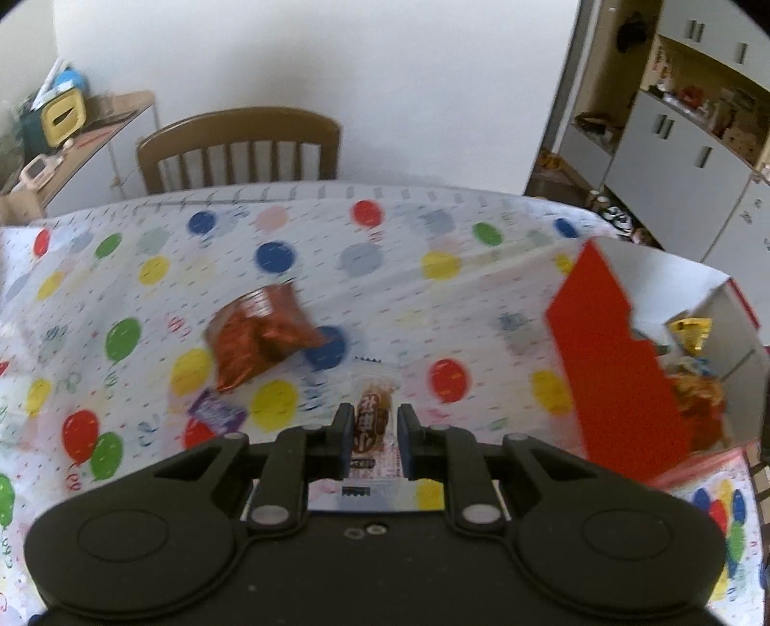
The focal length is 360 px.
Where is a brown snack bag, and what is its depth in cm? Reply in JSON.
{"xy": [263, 327], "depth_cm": 25.0}
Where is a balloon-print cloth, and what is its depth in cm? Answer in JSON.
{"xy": [434, 283], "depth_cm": 36.4}
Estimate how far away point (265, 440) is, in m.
0.245
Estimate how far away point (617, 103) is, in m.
1.948
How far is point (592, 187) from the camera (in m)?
2.178
